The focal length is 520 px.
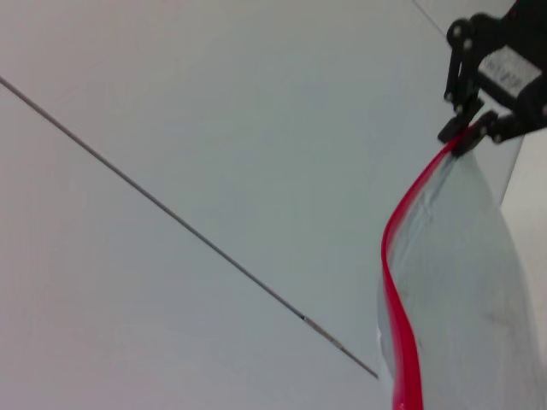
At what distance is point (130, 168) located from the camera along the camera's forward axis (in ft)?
1.260

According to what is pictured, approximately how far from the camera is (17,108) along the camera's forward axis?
0.356 m

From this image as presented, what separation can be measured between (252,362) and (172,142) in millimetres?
182

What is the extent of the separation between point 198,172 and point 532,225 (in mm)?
353

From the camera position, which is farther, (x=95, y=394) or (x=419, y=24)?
(x=419, y=24)

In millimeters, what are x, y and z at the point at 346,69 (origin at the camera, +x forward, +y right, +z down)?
(510, 77, -135)

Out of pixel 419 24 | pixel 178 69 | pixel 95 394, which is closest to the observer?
pixel 95 394

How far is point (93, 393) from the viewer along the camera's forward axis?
0.351 meters

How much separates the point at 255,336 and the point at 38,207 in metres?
0.186

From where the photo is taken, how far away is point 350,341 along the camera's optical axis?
1.495 ft

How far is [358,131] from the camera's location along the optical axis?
504 millimetres

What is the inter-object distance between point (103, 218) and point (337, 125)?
234 millimetres

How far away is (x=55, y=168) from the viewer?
361 mm

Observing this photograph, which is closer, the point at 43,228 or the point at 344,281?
the point at 43,228

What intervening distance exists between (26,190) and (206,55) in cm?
17.8

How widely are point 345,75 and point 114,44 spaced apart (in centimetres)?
22.2

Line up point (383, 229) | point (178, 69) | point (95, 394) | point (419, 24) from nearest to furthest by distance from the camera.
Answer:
point (95, 394), point (178, 69), point (383, 229), point (419, 24)

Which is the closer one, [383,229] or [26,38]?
[26,38]

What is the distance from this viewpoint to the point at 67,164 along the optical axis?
36.5cm

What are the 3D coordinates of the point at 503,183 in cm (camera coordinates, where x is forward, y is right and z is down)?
(62.0, 27.8, -2.8)

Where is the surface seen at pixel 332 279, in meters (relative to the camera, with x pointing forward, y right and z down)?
(0.457, 0.056, 0.064)

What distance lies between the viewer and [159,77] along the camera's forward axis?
0.407 metres

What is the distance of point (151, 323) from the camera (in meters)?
0.374
